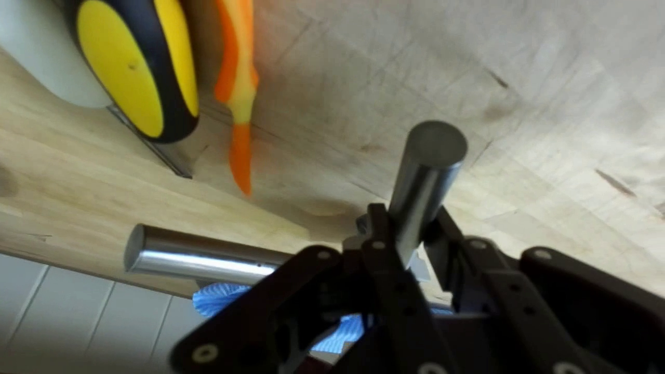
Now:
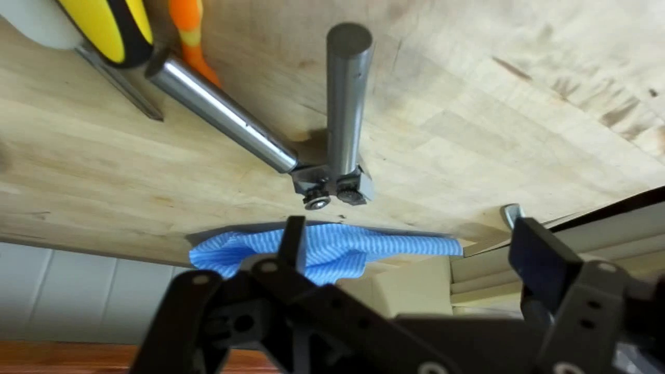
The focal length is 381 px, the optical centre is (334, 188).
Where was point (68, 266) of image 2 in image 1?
[63, 285]
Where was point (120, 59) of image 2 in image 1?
[156, 135]
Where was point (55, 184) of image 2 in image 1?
[62, 214]
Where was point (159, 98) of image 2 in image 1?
[192, 157]
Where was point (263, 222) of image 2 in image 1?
hidden
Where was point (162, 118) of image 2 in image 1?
[190, 176]
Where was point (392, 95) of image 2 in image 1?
[461, 188]
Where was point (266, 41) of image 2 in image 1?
[330, 121]
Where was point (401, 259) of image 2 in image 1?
hidden
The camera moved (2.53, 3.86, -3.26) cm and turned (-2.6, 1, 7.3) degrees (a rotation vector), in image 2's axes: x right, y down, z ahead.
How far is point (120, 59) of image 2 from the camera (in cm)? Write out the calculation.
Match in image 1: (156, 135)
Lens distortion: small
Without the rotation = (156, 135) rotated by (2.6, -1, -7.3) degrees = (140, 141)
Shift in y = 141 − 59 = 82 px
Pixels from centre = 141 − 188 = -47 px
Depth = (focal length × move down − pixels from centre × move ahead) / shift = (381 × 3.86 − (-47) × (-3.26)) / 82 = (1470.66 − 153.22) / 82 = 1317.44 / 82 = 16.1 cm
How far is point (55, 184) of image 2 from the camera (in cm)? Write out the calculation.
Match in image 1: (62, 214)
Lens distortion: small
Without the rotation = (62, 214) rotated by (2.6, -1, -7.3) degrees = (57, 232)
Shift in y = 232 − 184 = 48 px
Pixels from centre = 232 − 188 = 44 px
Depth = (focal length × move down − pixels from centre × move ahead) / shift = (381 × 3.86 − 44 × (-3.26)) / 48 = (1470.66 − (-143.44)) / 48 = 1614.1 / 48 = 33.6 cm
